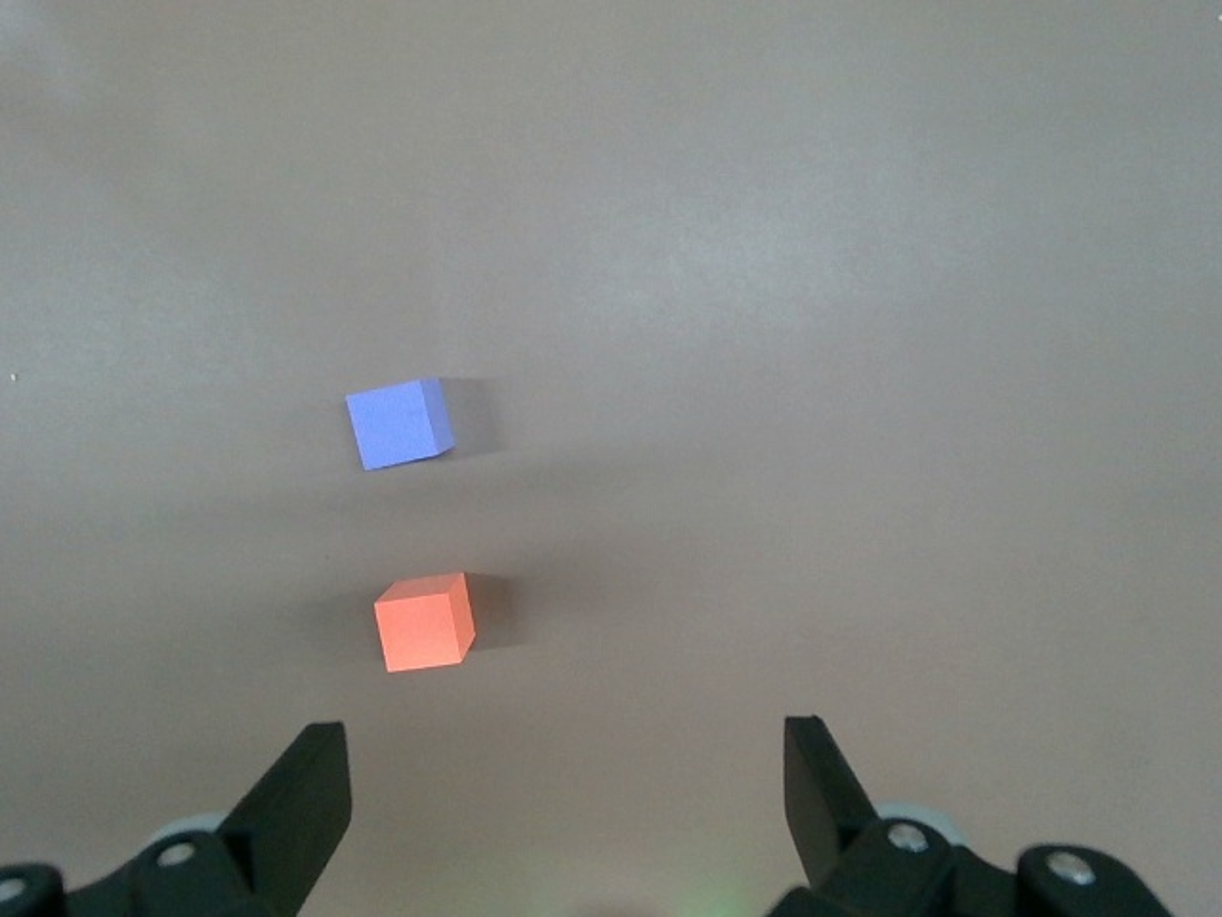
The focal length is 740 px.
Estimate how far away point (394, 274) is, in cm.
61.6
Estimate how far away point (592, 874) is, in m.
0.713
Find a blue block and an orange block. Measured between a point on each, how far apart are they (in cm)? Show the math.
Blue block: at (401, 421), depth ≈ 57.1 cm
Orange block: at (426, 625), depth ≈ 60.6 cm
Gap in the image plane ≈ 16.6 cm
Depth gap = 60.6 - 57.1 = 3.5 cm
Distance = √(gap in the image plane² + depth gap²) = √(16.6² + 3.5²) = 17.0 cm
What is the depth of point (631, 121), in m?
0.590
